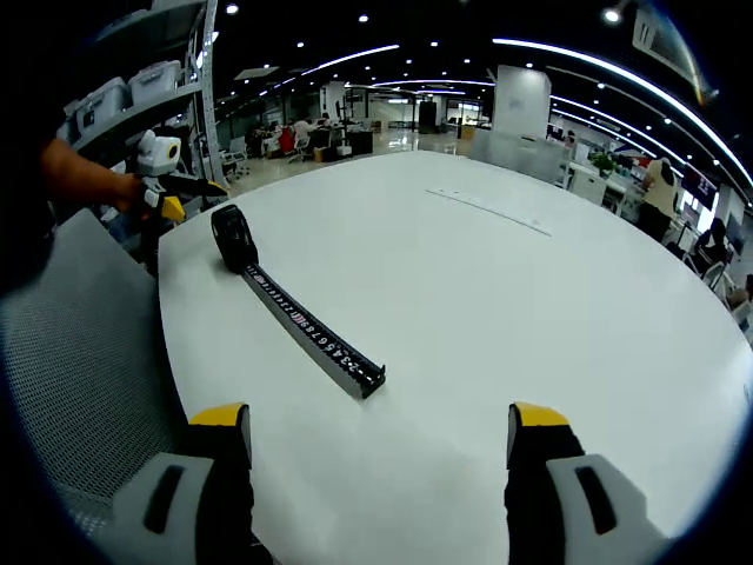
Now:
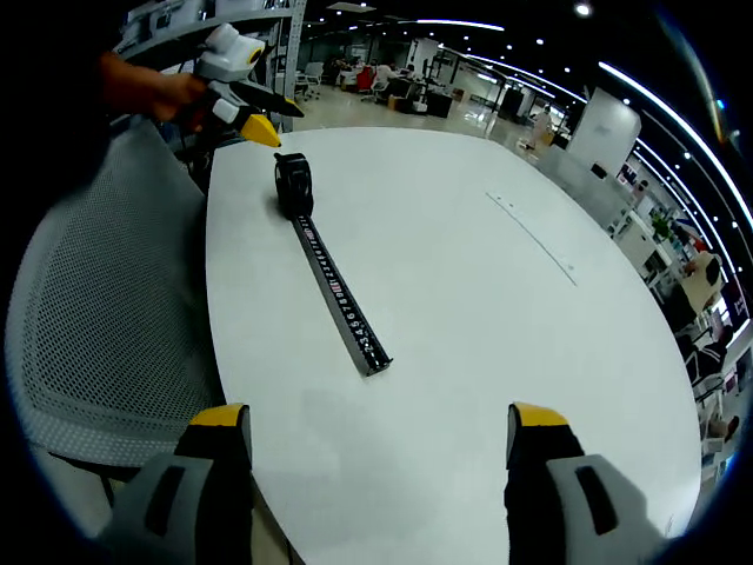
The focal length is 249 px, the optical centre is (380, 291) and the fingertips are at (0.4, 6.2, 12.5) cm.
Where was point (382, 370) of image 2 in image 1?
[379, 386]
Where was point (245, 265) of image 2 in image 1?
[203, 324]
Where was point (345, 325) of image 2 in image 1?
[319, 352]
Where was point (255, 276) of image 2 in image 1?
[214, 333]
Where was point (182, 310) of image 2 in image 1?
[157, 392]
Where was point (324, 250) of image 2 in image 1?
[277, 288]
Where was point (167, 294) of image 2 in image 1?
[139, 380]
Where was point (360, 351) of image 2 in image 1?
[345, 372]
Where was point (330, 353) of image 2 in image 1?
[312, 384]
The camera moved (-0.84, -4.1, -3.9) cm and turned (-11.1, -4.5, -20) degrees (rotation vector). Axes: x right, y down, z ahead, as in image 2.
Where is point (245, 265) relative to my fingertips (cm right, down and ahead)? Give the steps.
Match in image 1: (203, 324)
Lens distortion: noticeable, but triangulation still works here
With the camera's turn undone = (203, 324) rotated by (11.1, 4.5, 20) degrees = (236, 219)
Disparity in y = 219 - 265 = -46 px
Pixels from centre = 219 - 291 = -72 px
Depth = (focal length × move down - pixels from centre × move ahead) / disparity = (249 × (-4.1) - (-72) × (-3.9)) / (-46) = (-1020.9 - 280.8) / (-46) = -1301.7 / (-46) = 28.3 cm
Right of the camera ≈ -17.2 cm
Down from the camera ≈ -3.3 cm
Offset = (right, down, depth) - fingertips = (-17.2, -3.3, 28.3) - (0.4, 6.2, 12.5) = (-17.6, -9.5, 15.8) cm
Would closing now pinch that exact spot? no
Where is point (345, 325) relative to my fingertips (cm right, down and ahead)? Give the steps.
Match in image 1: (319, 352)
Lens distortion: small
With the camera's turn undone = (319, 352) rotated by (11.1, 4.5, 20) degrees = (332, 283)
Disparity in y = 283 - 325 = -42 px
Pixels from centre = 283 - 291 = -8 px
Depth = (focal length × move down - pixels from centre × move ahead) / disparity = (249 × (-4.1) - (-8) × (-3.9)) / (-42) = (-1020.9 - 31.2) / (-42) = -1052.1 / (-42) = 25.0 cm
Right of the camera = (x - centre x) × depth / focal length = (345 - 380) × 25.0 / 249 = -3.5 cm
Down from the camera = (y - centre y) × depth / focal length = (325 - 291) × 25.0 / 249 = 3.4 cm
Offset = (right, down, depth) - fingertips = (-3.5, 3.4, 25.0) - (0.4, 6.2, 12.5) = (-3.9, -2.8, 12.5) cm
Would closing now pinch that exact spot? no
